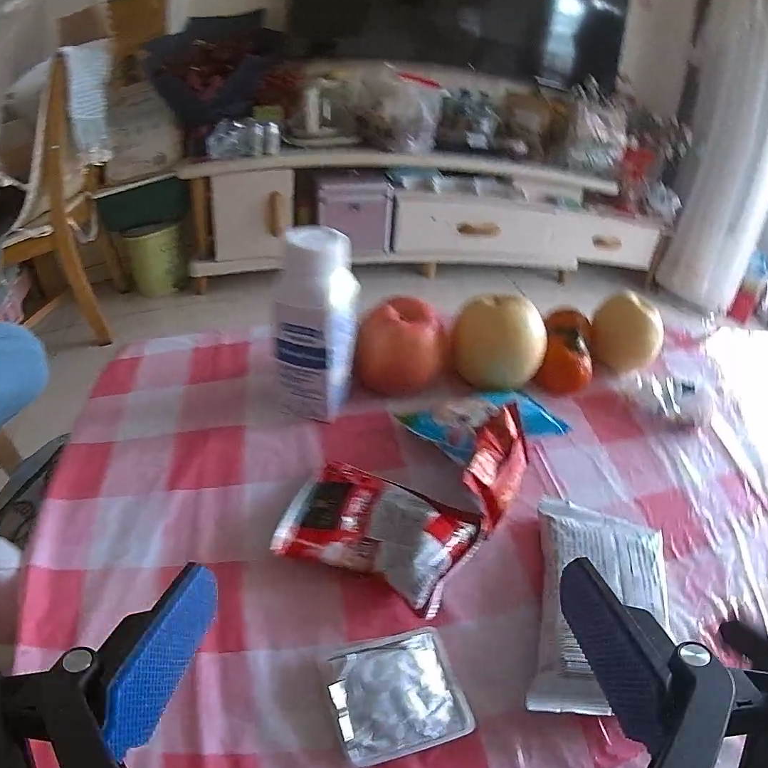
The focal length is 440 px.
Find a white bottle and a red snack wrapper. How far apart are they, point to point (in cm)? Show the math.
White bottle: pixel (315, 296), depth ≈ 24.8 cm
Red snack wrapper: pixel (354, 521), depth ≈ 24.4 cm
Gap in the image plane ≈ 13.3 cm
Depth gap = 24.8 - 24.4 = 0.4 cm
Distance = √(gap in the image plane² + depth gap²) = √(13.3² + 0.4²) = 13.3 cm
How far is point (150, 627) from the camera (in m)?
0.078
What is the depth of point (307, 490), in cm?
26.3
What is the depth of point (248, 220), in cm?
112.1
